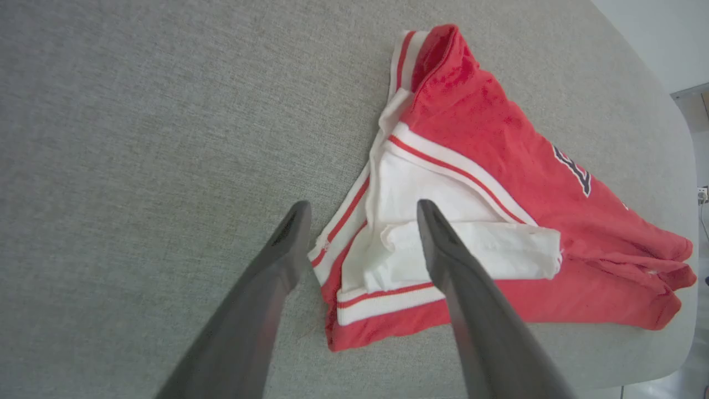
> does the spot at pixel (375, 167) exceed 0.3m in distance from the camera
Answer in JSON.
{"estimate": false}
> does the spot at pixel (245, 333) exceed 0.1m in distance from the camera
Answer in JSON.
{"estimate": false}
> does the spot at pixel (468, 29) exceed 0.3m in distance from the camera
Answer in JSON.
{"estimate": false}
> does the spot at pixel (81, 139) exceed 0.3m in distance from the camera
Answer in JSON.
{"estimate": false}
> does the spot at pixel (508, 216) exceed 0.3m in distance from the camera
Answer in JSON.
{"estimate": false}
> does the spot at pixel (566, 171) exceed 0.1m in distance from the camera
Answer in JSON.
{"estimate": true}
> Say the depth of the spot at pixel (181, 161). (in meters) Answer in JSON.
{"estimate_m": 0.125}
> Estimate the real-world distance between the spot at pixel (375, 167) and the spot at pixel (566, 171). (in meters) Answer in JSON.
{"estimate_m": 0.180}
